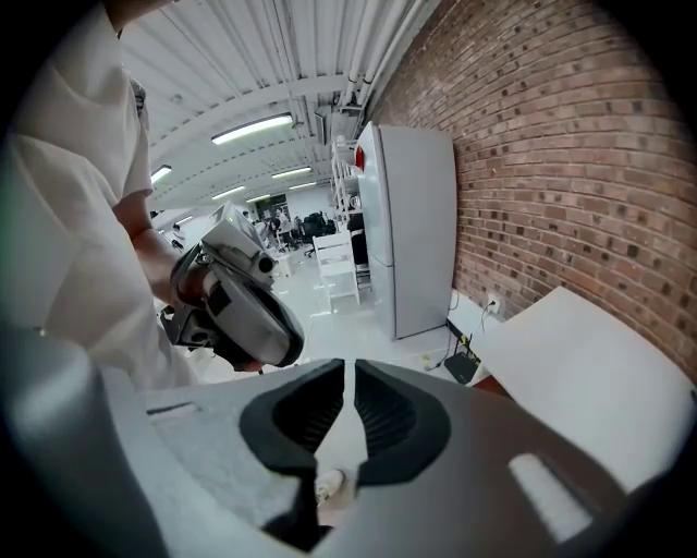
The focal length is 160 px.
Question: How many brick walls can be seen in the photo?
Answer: There is one brick wall.

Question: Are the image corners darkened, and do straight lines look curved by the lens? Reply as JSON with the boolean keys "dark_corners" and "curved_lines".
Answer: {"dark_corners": true, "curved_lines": true}

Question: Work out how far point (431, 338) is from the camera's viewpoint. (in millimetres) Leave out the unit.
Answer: 1265

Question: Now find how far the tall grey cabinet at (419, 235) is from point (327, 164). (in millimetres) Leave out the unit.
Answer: 4375

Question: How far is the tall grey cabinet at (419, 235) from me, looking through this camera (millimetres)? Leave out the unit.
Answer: 1001

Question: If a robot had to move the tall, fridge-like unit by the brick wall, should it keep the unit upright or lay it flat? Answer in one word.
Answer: Upright

